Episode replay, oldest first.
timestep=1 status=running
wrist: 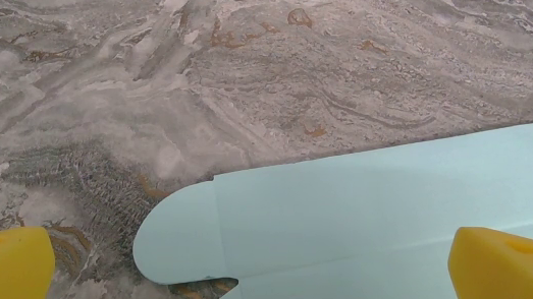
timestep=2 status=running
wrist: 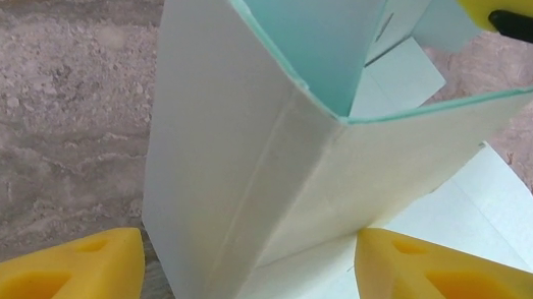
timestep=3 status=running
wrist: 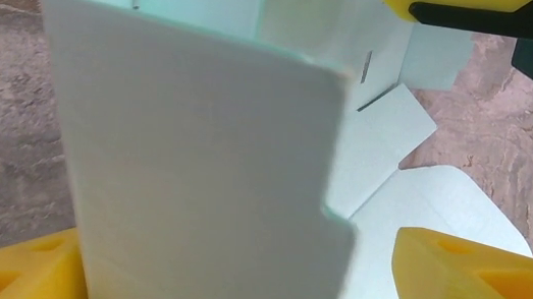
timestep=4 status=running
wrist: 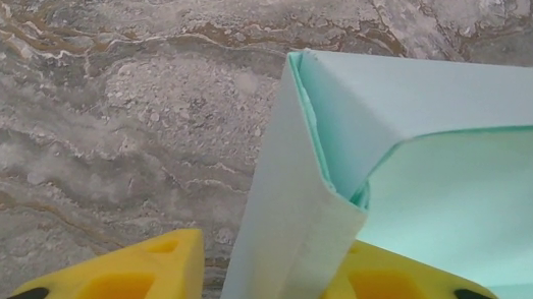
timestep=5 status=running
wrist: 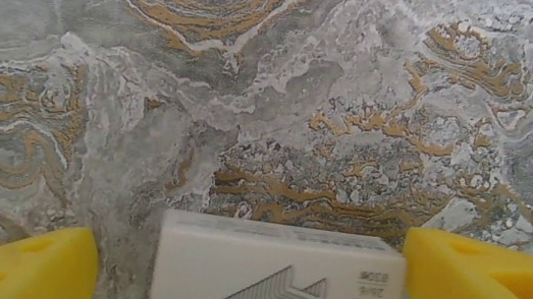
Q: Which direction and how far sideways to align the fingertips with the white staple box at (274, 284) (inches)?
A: right 0.2
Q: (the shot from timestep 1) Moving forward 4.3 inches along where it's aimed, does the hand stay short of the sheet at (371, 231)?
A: no
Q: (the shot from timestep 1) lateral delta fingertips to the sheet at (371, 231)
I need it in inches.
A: right 1.9
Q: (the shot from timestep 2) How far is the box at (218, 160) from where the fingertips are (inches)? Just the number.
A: 1.2
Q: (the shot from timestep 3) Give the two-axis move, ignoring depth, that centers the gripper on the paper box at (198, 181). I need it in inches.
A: left 0.3 and up 1.4
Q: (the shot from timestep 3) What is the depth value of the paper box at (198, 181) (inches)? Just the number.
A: 2.3
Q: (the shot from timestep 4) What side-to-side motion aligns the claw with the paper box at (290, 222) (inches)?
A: right 0.3
